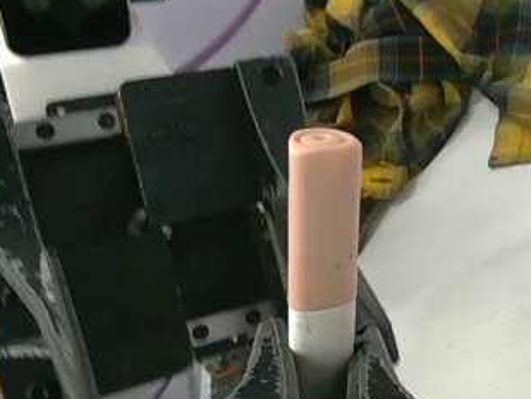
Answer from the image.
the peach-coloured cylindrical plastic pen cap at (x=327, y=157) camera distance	10.5 cm
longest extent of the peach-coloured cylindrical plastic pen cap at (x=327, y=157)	3.1 cm
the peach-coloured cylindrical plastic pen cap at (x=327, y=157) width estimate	1.1 cm
